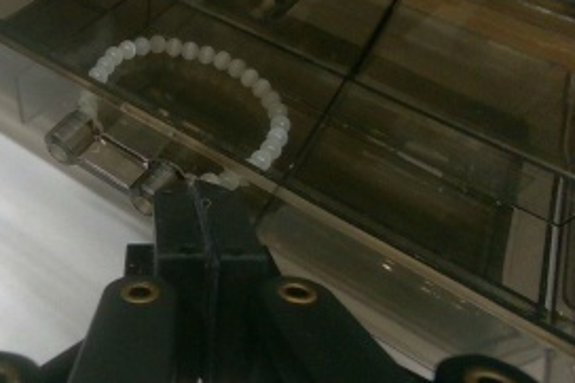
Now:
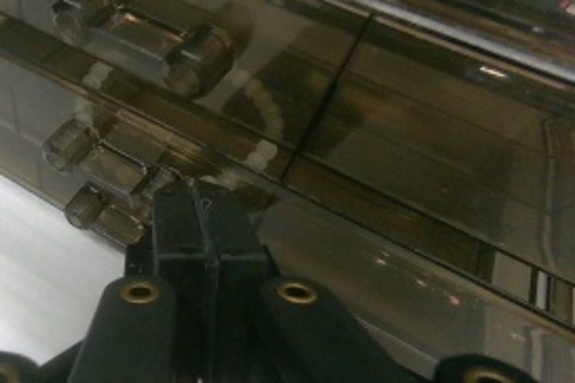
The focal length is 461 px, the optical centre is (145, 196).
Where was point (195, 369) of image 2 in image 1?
on the gripper
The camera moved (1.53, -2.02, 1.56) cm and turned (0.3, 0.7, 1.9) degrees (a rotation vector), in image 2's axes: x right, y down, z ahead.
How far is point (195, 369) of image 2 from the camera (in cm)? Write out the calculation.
Match in image 1: it moves with the camera, so can't triangulate
Estimated depth ~ 7.8 cm
